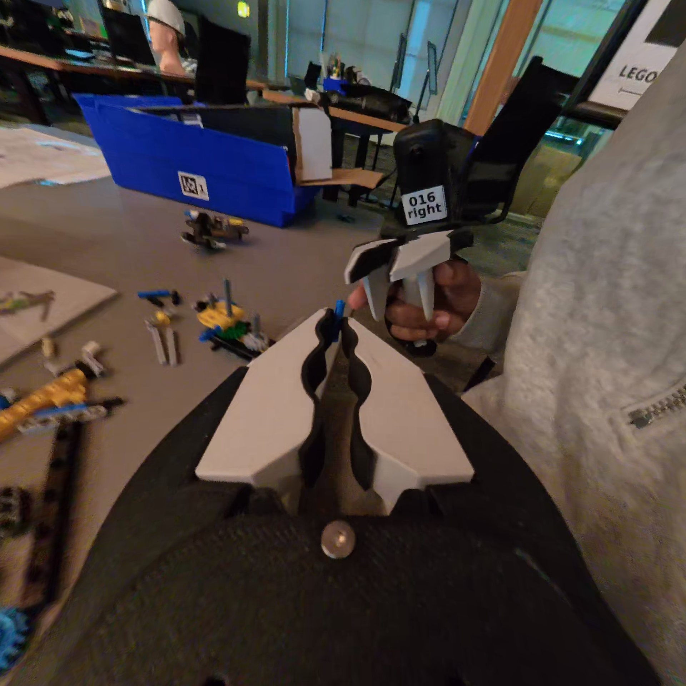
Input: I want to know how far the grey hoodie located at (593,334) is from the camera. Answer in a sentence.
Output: The grey hoodie located at (593,334) has a depth from the camera of 6.4 in.
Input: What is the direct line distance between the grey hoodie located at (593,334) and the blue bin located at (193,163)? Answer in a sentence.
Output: The distance from the grey hoodie located at (593,334) to the blue bin located at (193,163) is 18.6 in.
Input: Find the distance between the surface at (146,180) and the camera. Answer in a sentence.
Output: From the viewpoint of this photo, the surface at (146,180) is 16.5 in away.
